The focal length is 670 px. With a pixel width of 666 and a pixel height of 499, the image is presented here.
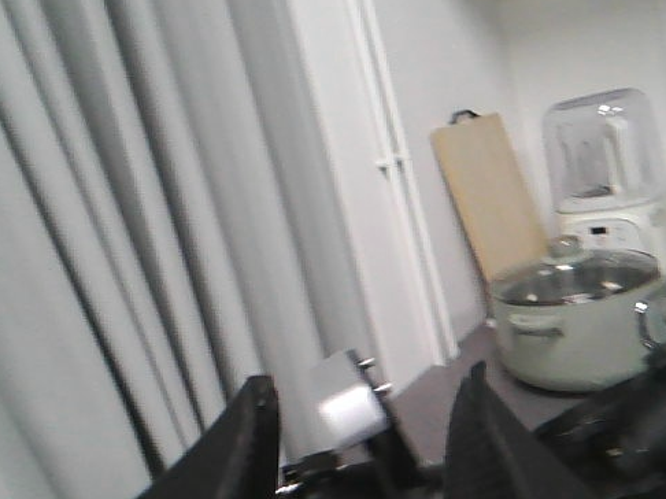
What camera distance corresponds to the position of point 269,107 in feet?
3.00

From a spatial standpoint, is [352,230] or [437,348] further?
[437,348]

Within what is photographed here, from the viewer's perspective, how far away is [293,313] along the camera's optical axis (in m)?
0.90

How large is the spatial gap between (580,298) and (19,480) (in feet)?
2.18

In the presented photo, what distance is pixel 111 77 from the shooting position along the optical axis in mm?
721

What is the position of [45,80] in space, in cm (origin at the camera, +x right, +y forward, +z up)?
(-27.7, 66.8, 16.4)

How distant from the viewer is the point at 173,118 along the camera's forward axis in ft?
2.53

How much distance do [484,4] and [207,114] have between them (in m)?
0.81

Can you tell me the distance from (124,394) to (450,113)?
0.79 m

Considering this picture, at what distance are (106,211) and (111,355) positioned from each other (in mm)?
149

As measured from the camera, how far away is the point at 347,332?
0.98 m

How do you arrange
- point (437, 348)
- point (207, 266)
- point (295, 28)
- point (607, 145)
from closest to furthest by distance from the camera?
1. point (207, 266)
2. point (295, 28)
3. point (437, 348)
4. point (607, 145)

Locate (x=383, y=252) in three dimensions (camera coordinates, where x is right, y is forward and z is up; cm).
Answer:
(7.9, 105.6, -0.5)

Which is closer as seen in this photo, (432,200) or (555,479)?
(555,479)

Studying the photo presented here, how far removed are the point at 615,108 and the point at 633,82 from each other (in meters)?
0.22

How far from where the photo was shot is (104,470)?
0.70 metres

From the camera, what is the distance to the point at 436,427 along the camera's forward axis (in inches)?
35.81

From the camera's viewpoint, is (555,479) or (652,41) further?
(652,41)

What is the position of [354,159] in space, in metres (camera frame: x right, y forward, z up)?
(0.032, 1.022, 0.137)

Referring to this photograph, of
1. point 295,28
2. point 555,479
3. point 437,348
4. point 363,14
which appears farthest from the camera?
point 437,348

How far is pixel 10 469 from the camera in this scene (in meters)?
0.61

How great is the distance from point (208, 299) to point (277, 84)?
1.029 feet

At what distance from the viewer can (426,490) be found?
321mm
